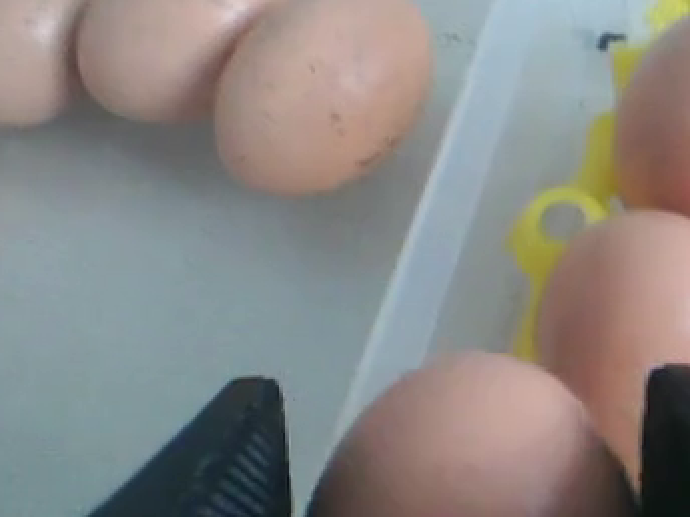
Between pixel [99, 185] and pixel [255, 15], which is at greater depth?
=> pixel [99, 185]
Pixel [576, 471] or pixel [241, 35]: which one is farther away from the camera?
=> pixel [241, 35]
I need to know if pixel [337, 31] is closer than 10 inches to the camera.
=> yes
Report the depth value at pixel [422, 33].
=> about 9.0 inches
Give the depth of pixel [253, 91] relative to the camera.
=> about 8.7 inches
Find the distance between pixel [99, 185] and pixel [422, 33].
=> about 4.3 inches
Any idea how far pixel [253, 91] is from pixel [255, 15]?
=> about 1.3 inches
